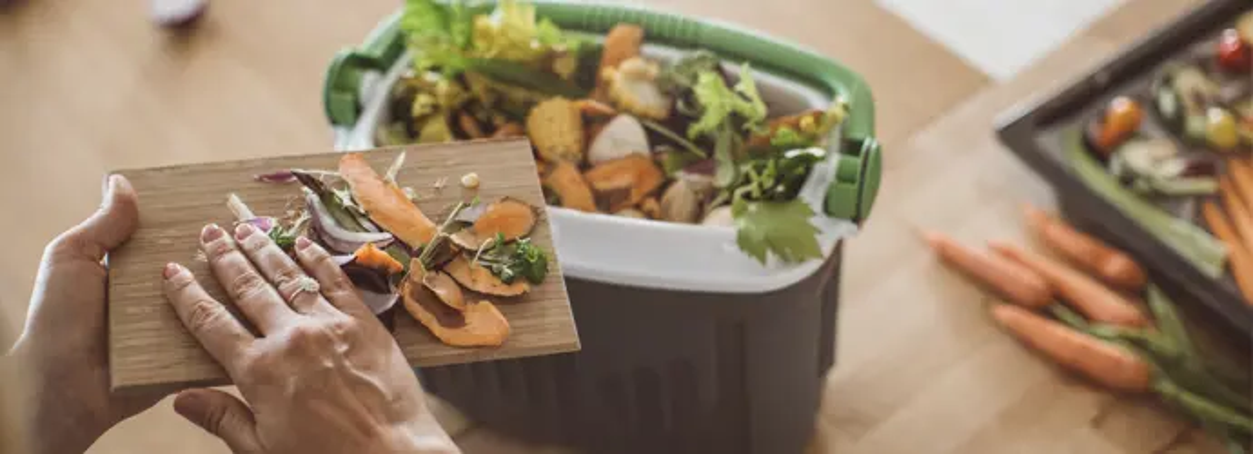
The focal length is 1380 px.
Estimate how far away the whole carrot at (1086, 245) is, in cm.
155.5
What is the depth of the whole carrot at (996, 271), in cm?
155.5
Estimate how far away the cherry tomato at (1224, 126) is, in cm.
156.0
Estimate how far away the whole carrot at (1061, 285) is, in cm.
153.5
